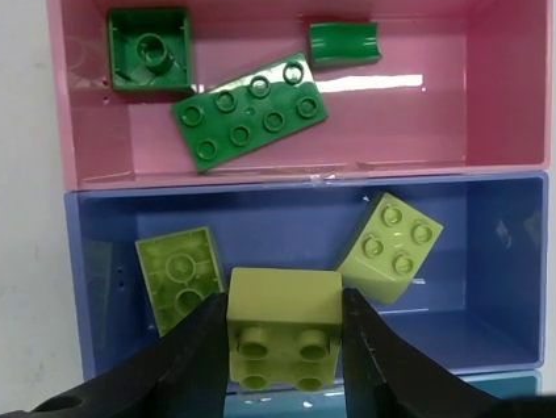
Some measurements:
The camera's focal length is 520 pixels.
How far is the pale yellow-green studded plastic brick near <283, 306> from me, looking through this camera?
a: 14.0 cm
b: 7.6 cm
c: 4.1 cm
a

How far is the spot at pixel <47, 331> from me, looking through this camera?
a: 52.0 cm
b: 25.0 cm
c: 5.8 cm
d: 12.0 cm
b

How far is the dark blue plastic tray near <76, 268> from me, looking through this camera?
a: 33.8 cm
b: 17.3 cm
b

How far is the spot at pixel <128, 99> from me, looking through this camera?
a: 23.5 cm
b: 11.5 cm
c: 5.6 cm
d: 48.1 cm
a

How far is the spot at pixel <70, 41> from me, looking through this camera?
a: 6.8 cm
b: 27.9 cm
c: 17.4 cm
d: 10.9 cm
c

